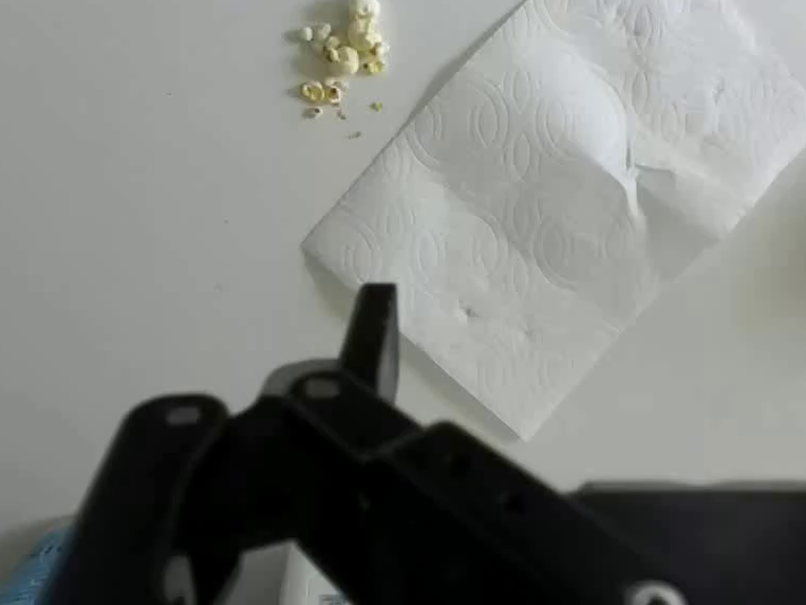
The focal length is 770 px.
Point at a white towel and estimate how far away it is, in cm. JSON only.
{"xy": [514, 162], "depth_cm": 44.8}
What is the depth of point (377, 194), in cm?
44.1
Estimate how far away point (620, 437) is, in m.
0.480
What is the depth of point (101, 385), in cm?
43.4
